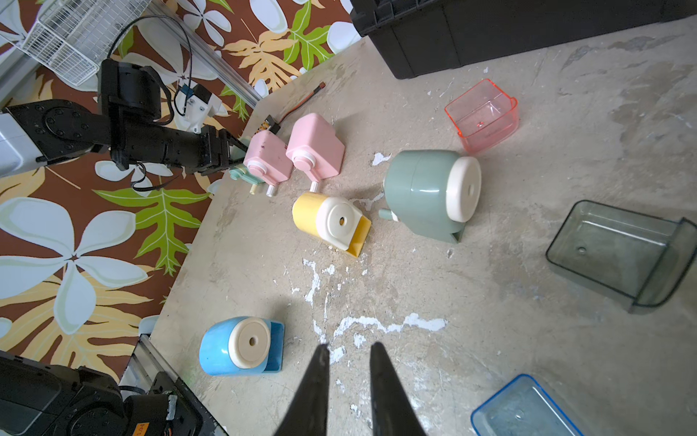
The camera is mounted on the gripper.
Compute the depth of the yellow sharpener at (327, 217) in camera coordinates. In millimetres, please. Number only.
248

Please tell me how long the yellow sharpener at (327, 217) is. In millimetres, please. Number only.
97

How wide does the hand have to open to take the pink pencil sharpener at (316, 150)? In millimetres, please. Number only.
80

What's the camera depth reading for the pink pencil sharpener at (316, 150)? In millimetres, please. Number only.
355

